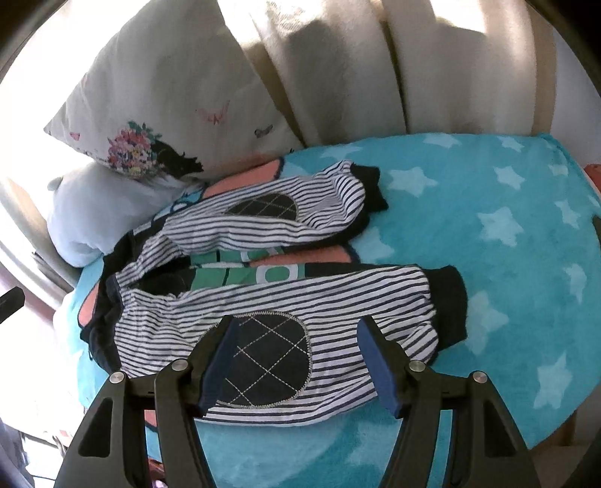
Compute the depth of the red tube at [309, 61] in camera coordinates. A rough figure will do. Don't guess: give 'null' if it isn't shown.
null
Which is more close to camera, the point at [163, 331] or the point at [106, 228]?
The point at [163, 331], it seems.
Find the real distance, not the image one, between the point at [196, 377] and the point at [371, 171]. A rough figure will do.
Straight line: 22cm.
